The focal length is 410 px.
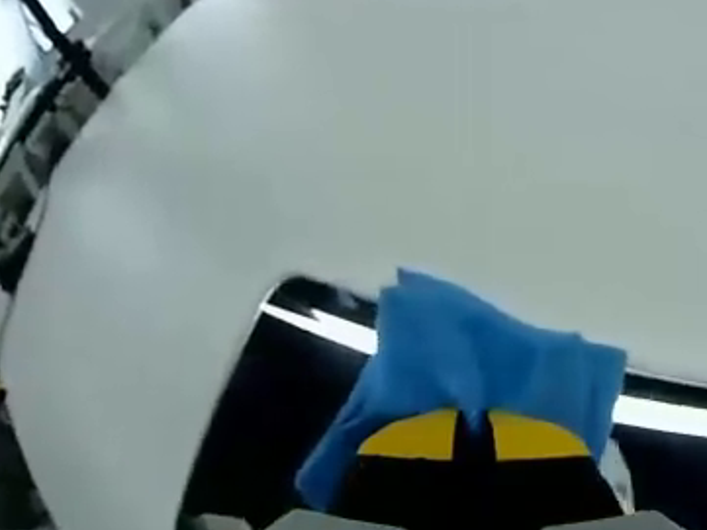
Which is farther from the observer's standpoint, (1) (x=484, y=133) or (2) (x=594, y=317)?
(1) (x=484, y=133)

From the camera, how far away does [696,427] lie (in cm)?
8.9

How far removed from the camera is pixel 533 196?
0.16 metres

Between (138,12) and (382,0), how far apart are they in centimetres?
470.3

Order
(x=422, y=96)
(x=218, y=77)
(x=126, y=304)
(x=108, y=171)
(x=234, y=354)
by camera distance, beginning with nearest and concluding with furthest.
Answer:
(x=234, y=354) → (x=422, y=96) → (x=126, y=304) → (x=218, y=77) → (x=108, y=171)

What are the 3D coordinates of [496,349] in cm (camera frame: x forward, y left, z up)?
(11.4, -4.1, -2.5)

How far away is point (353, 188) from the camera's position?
0.20 meters

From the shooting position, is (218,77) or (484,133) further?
(218,77)

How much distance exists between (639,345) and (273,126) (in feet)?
0.81

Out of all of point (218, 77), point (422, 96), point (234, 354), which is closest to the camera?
point (234, 354)

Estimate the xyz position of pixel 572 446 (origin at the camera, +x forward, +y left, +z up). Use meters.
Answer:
(0.083, -0.050, -0.046)

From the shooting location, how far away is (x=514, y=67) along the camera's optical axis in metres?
0.20

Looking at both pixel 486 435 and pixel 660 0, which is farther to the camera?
pixel 660 0

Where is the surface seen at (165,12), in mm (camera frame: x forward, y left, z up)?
(3661, 2299, 2654)

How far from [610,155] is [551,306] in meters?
0.07

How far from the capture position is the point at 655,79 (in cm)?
15.3

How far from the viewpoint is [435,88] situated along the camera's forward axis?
21.5 centimetres

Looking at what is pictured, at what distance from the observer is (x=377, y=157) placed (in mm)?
208

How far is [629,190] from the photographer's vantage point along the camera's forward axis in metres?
0.14

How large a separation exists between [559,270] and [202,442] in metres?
0.17

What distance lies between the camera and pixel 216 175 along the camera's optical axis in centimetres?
27.1

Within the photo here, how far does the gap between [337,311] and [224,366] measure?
0.226 feet

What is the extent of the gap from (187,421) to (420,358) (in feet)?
0.45
